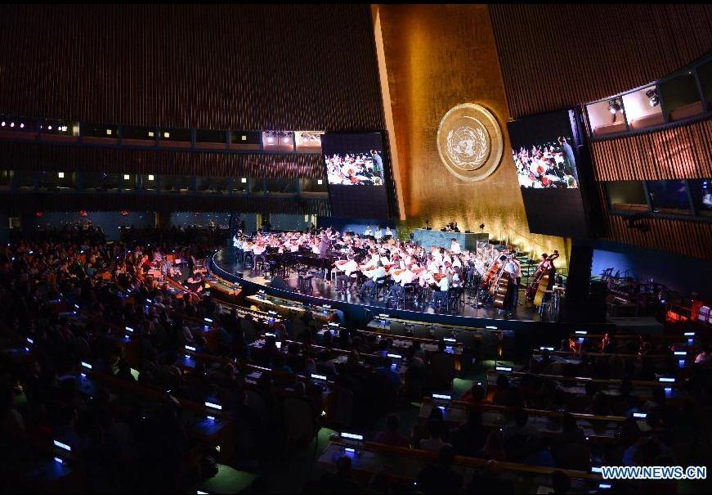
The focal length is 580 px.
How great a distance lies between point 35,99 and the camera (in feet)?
72.9

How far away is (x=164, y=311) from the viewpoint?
37.9ft

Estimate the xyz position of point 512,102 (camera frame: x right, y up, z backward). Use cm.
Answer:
(460, 427, -1720)

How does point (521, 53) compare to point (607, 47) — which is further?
point (521, 53)

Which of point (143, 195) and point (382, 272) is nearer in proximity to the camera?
point (382, 272)

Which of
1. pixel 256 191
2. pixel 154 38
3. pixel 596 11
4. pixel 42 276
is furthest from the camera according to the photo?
pixel 256 191

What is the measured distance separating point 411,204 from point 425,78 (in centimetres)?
517

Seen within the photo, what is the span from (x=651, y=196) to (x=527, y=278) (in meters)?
4.53

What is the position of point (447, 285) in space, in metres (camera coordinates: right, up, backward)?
(2.08, -0.87, -13.27)

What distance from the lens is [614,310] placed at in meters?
14.2

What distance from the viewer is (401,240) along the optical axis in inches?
976

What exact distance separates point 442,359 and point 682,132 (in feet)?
22.3

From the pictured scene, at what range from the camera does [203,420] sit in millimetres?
6820

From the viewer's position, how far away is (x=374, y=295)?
15.6 meters

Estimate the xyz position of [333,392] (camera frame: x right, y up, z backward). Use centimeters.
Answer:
(-31, -194, -782)

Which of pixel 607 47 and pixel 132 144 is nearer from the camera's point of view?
pixel 607 47

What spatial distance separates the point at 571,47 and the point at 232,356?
34.6ft

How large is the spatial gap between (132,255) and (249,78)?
928cm

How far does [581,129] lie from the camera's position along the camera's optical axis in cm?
1487

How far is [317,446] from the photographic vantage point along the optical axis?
7254 mm

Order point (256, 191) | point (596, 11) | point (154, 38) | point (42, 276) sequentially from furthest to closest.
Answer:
point (256, 191) → point (154, 38) → point (42, 276) → point (596, 11)

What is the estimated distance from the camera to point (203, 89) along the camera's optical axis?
2430 centimetres

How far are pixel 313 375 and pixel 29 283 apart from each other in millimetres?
8727
